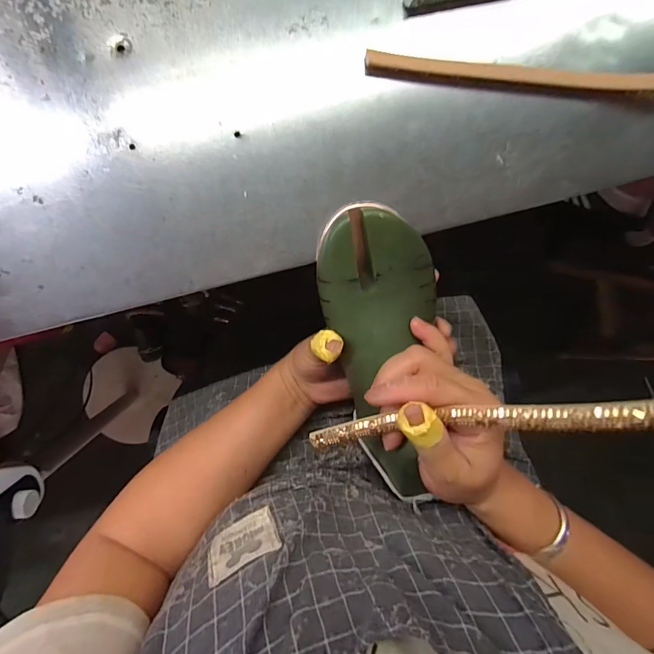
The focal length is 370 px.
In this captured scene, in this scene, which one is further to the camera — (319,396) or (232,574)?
(319,396)

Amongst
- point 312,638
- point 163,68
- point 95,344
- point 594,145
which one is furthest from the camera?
point 95,344

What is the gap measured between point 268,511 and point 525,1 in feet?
1.341

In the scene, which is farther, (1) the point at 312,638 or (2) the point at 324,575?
(2) the point at 324,575

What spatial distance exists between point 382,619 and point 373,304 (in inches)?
6.75

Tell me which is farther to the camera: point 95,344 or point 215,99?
point 95,344

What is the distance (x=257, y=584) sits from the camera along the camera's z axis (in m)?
0.213

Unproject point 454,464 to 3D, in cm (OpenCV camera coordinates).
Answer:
(7.6, 8.2, 24.0)

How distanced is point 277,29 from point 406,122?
117mm

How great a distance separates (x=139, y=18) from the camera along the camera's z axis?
23.7 centimetres

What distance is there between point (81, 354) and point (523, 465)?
42.79 inches

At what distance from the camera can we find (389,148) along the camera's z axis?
26.9 centimetres

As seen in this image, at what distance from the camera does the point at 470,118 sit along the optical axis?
26.9 centimetres

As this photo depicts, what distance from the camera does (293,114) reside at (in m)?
0.254

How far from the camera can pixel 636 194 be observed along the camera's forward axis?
0.885 m

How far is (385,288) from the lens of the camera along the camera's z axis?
0.868 feet

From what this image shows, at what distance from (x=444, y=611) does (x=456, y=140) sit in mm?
298

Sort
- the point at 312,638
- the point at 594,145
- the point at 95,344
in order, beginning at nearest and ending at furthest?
the point at 312,638
the point at 594,145
the point at 95,344

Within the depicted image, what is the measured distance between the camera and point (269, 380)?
351 mm

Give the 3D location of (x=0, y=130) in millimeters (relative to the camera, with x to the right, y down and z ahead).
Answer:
(-236, -143, 236)

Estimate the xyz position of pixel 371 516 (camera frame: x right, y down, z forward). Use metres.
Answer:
(0.030, 0.131, 0.278)

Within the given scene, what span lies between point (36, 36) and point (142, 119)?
0.096 m

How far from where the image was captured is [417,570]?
23.7cm
